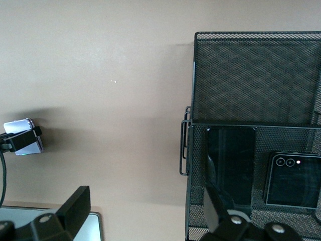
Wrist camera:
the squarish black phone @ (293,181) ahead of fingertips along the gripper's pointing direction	4.5 inches
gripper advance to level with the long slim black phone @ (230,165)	4.9 inches
